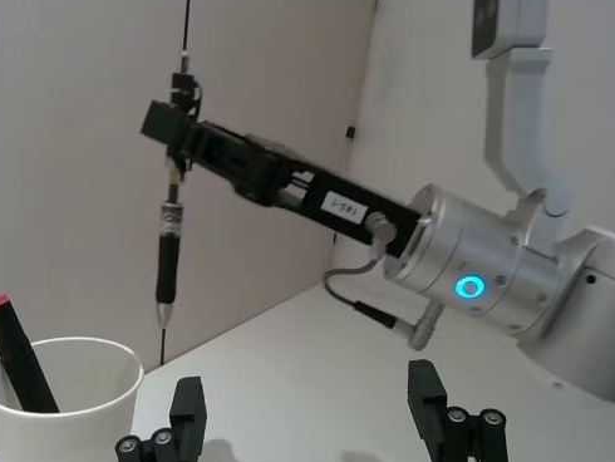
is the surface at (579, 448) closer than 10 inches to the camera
no
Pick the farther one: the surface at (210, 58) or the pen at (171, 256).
the surface at (210, 58)
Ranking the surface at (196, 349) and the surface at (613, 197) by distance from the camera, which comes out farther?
the surface at (613, 197)
